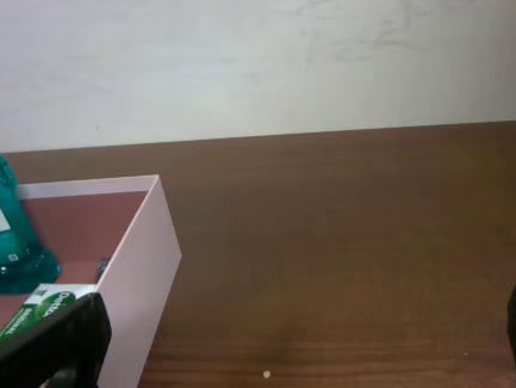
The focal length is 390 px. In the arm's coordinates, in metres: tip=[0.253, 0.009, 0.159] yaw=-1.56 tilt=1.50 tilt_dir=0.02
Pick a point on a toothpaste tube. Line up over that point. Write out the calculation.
Toothpaste tube: pixel (54, 296)
Going straight down, the gripper lands: below the picture
Gap right in the picture: about -0.202 m
Gap up in the picture: about 0.152 m
Picture right, in the arm's axes = (cos(yaw), sin(yaw)) = (cos(-1.56), sin(-1.56)) = (0.011, -1.000)
Picture up, in the arm's axes = (-sin(yaw), cos(yaw)) = (1.000, 0.011)
Move = gap right * picture right + gap up * picture up = -0.202 * (0.011, -1.000) + 0.152 * (1.000, 0.011) = (0.150, 0.204) m
Target = tip + move = (0.253, 0.009) + (0.150, 0.204) = (0.403, 0.213) m
Length of the move = sqrt(0.150^2 + 0.204^2) = 0.253 m
Lined up to begin with (within 0.02 m)? 0.253 >= 0.02, so no
